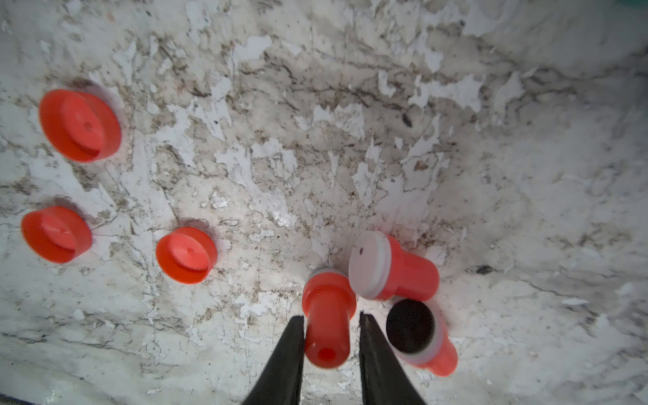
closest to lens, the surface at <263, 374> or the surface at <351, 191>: the surface at <263, 374>
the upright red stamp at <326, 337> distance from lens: 79 millimeters
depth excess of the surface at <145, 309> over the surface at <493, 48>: 50 millimeters
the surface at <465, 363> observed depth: 131 millimeters
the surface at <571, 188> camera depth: 96 millimeters
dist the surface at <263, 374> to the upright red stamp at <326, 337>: 23 millimeters
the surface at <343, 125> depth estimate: 92 millimeters
